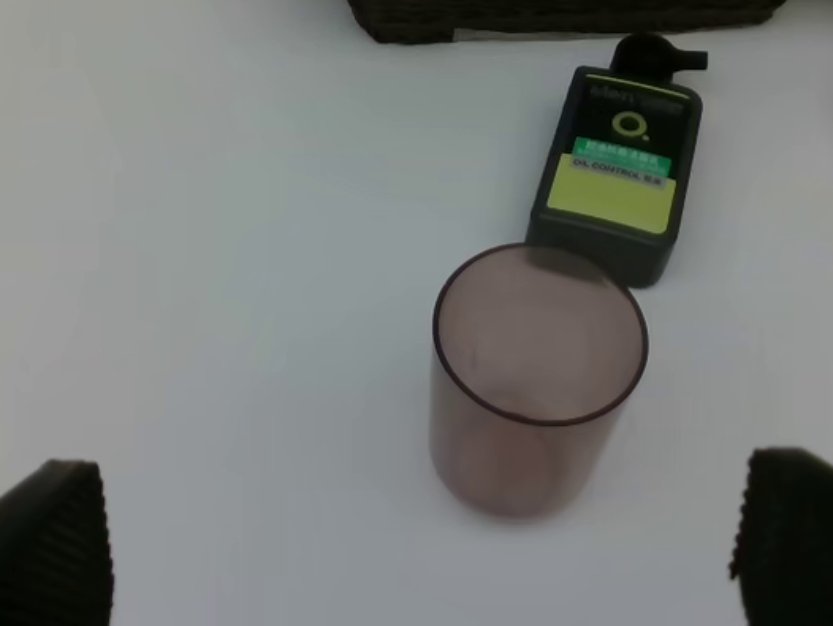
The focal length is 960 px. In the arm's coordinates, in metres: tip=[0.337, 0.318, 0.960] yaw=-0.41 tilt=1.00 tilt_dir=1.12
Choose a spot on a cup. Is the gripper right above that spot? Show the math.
Cup: pixel (534, 376)
Spot straight below the gripper: below the image
Error right in the image ≈ 0.065 m
Error up in the image ≈ 0.130 m
Image right, in the arm's axes = (cos(yaw), sin(yaw)) = (cos(-0.41), sin(-0.41)) = (0.917, -0.399)
Image up, in the arm's axes = (-sin(yaw), cos(yaw)) = (0.399, 0.917)
Move = error right × image right + error up × image up = 0.065 × (0.917, -0.399) + 0.130 × (0.399, 0.917) = (0.111, 0.093) m
Target = tip + move = (0.337, 0.318) + (0.111, 0.093) = (0.448, 0.411) m
Length of the move = √(0.111² + 0.093²) = 0.145 m
Lined up (within 0.02 m)? 0.145 ≥ 0.02, so no
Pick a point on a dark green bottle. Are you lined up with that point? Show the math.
Dark green bottle: pixel (618, 171)
Spot straight below the gripper: below the image
Error right in the image ≈ 0.110 m
Error up in the image ≈ 0.230 m
Image right, in the arm's axes = (cos(yaw), sin(yaw)) = (cos(-0.41), sin(-0.41)) = (0.917, -0.399)
Image up, in the arm's axes = (-sin(yaw), cos(yaw)) = (0.399, 0.917)
Move = error right × image right + error up × image up = 0.110 × (0.917, -0.399) + 0.230 × (0.399, 0.917) = (0.193, 0.167) m
Target = tip + move = (0.337, 0.318) + (0.193, 0.167) = (0.530, 0.485) m
Length of the move = √(0.193² + 0.167²) = 0.255 m
Lined up (within 0.02 m)? 0.255 ≥ 0.02, so no
